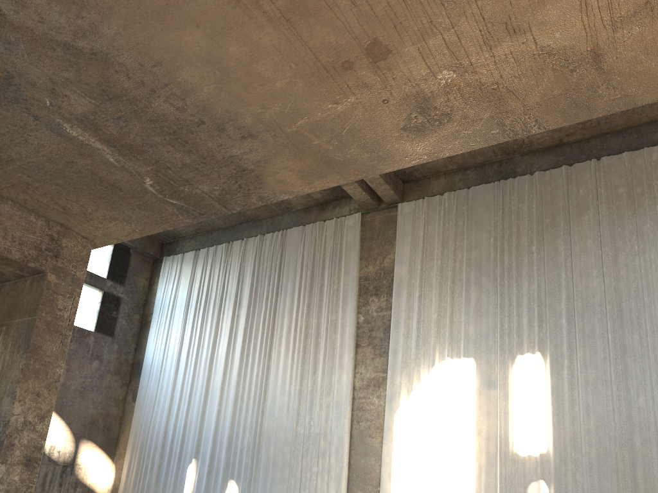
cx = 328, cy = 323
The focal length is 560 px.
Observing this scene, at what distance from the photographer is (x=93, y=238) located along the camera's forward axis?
6636mm

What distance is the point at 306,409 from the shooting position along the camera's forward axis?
46.0 feet

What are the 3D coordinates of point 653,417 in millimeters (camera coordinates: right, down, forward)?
(5809, 1697, 10099)

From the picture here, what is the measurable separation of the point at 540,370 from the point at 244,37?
9.51 metres

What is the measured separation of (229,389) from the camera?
15681 millimetres

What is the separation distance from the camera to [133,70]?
3.93 metres

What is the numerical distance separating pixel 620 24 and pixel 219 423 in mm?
13930

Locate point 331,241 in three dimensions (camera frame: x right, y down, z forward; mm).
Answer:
(79, -2211, 15381)

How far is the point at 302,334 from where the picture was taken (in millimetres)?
14941

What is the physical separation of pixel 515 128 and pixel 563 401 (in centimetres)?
806

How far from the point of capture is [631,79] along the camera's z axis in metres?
3.62

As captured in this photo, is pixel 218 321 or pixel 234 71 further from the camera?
pixel 218 321

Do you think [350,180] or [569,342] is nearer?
[350,180]

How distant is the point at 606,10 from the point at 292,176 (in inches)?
106

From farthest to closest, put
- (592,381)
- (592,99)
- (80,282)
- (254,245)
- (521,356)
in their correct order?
(254,245) > (521,356) > (592,381) > (80,282) > (592,99)

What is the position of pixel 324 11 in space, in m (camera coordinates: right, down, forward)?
(-0.03, -1.83, 3.33)

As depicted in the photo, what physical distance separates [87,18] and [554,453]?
10196 millimetres

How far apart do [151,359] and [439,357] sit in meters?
9.57

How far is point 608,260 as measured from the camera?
36.9 feet

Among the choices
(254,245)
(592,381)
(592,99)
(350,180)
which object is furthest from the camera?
(254,245)

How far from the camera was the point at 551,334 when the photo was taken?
11430 mm

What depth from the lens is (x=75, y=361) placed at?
55.0 ft
